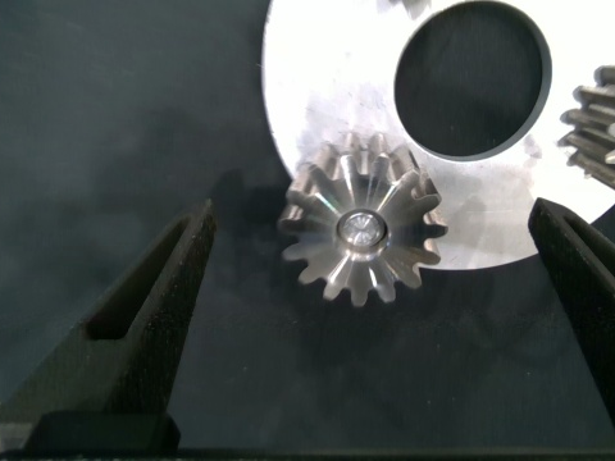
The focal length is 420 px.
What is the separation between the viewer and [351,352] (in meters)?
0.191

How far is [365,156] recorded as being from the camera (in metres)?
0.116

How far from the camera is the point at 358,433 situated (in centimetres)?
21.1

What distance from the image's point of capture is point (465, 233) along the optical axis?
0.151 metres

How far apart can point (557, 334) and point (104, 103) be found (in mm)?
208

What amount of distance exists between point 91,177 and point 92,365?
0.399 ft

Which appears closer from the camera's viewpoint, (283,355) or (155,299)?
(155,299)

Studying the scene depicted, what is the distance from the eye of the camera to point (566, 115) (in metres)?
0.130

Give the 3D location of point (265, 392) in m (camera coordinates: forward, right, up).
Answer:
(0.208, -0.020, -0.080)

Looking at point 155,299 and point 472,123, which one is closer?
point 155,299

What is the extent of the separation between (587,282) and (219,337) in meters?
0.155

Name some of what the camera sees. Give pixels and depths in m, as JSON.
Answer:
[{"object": "larger star-like silver gear", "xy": [363, 236], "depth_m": 0.117}]

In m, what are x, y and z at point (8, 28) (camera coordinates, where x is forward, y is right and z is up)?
(0.156, -0.107, 0.072)

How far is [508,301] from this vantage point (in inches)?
6.69

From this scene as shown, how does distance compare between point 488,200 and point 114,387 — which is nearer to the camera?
point 114,387

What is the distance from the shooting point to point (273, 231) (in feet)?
0.565

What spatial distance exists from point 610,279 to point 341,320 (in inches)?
4.56

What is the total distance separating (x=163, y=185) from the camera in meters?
0.171
